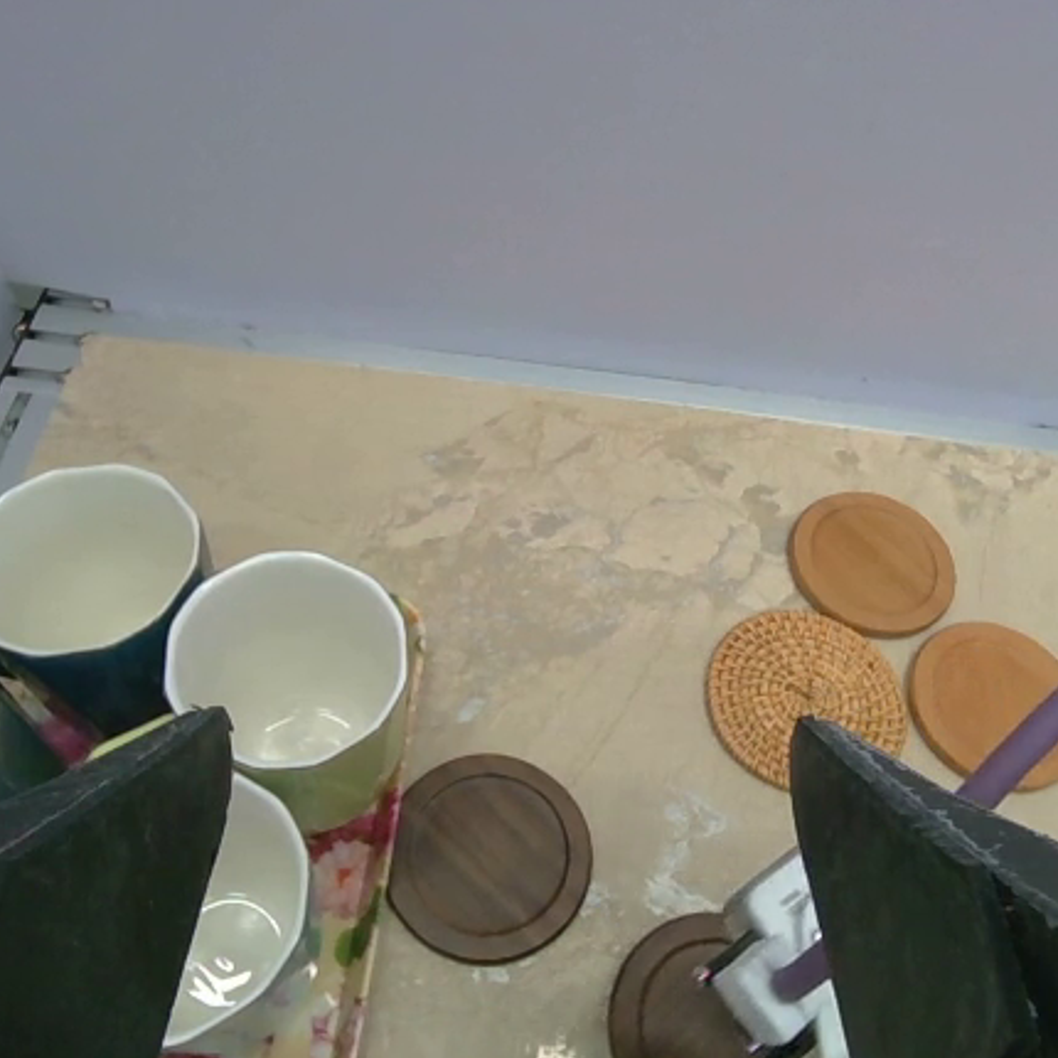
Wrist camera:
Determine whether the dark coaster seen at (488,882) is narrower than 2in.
No
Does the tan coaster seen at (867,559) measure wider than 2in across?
Yes
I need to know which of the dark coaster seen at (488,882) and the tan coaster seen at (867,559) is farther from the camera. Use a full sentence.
Of the dark coaster seen at (488,882) and the tan coaster seen at (867,559), the more remote from the camera is the tan coaster.
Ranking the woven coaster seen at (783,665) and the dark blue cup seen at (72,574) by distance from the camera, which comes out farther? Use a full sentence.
Depth comparison of the woven coaster seen at (783,665) and the dark blue cup seen at (72,574): the farther is the woven coaster.
